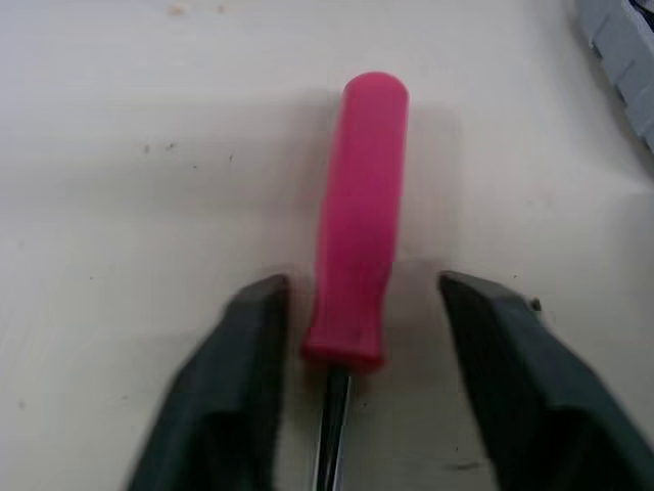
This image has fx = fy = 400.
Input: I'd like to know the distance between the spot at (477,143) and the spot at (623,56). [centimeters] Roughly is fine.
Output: 6 cm
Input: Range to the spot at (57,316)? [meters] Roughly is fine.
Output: 0.09 m
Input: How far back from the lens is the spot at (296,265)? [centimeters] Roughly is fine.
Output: 10 cm
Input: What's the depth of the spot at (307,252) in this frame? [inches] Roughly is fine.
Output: 4 in
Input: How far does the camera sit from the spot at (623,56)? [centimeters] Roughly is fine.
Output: 13 cm
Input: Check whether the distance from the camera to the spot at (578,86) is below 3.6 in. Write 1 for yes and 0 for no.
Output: 0
